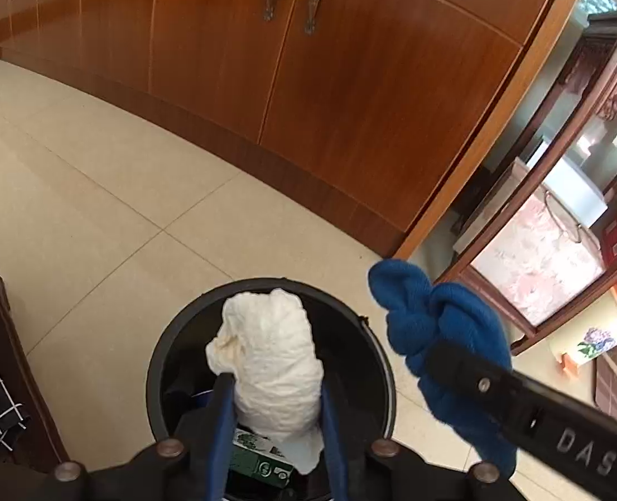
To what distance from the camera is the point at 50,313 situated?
1.549 ft

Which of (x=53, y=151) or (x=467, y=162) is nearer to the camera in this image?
(x=467, y=162)

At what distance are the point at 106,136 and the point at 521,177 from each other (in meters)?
1.023

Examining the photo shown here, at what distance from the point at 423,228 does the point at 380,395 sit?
41.5cm

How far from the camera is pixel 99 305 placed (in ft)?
1.687

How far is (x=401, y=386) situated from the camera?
0.592m

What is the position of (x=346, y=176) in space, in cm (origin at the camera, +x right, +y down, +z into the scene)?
(8.0, -15.4, 69.3)

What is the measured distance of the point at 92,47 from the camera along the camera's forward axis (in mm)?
774

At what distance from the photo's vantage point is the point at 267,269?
0.669m

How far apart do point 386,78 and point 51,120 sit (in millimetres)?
997

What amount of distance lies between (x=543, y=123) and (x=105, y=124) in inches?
47.21

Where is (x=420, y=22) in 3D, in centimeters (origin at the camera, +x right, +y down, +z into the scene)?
(18.5, -36.7, 43.4)

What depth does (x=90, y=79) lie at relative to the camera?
0.876 m

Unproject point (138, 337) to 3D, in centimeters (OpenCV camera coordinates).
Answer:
(-28.3, 14.1, 50.4)

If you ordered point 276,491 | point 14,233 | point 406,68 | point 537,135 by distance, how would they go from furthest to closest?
point 537,135 → point 14,233 → point 406,68 → point 276,491

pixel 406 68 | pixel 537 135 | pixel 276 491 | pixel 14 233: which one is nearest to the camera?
pixel 276 491

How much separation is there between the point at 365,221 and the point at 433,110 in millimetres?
297

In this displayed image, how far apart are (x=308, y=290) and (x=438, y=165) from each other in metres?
0.373

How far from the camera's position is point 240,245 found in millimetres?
687

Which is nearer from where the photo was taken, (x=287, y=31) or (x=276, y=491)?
(x=276, y=491)

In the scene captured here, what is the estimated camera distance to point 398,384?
1.945 ft

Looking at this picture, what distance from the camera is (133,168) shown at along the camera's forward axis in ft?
2.460

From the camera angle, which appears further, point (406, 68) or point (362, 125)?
point (362, 125)
